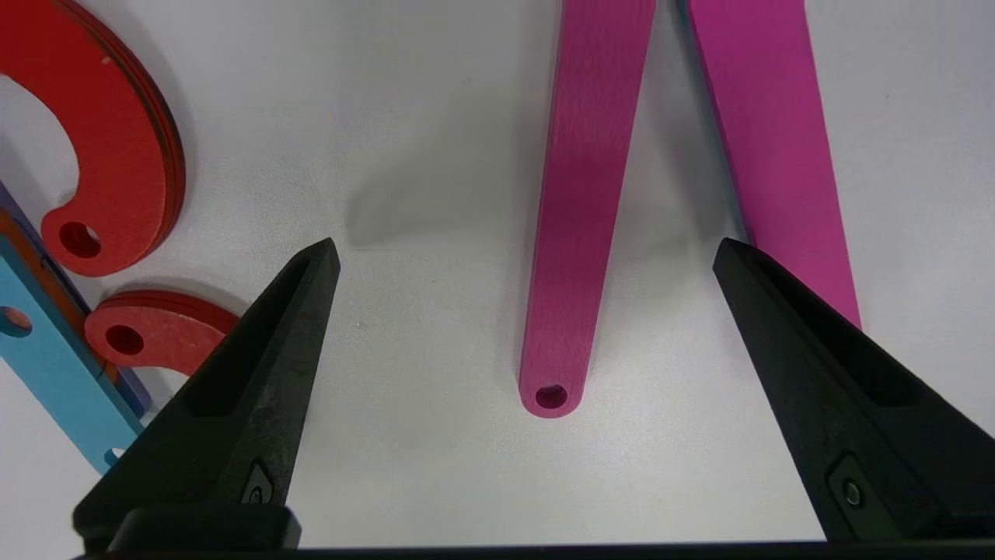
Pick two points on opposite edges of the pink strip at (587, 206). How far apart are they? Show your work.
Real span ≈ 1.8 cm
Opposite edges: (540, 202), (616, 210)
Apparent span = √((616 − 540)² + (210 − 202)²) = 76 px
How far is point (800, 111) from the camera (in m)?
0.11
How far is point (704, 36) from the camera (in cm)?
10.1
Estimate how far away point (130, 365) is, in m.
0.14
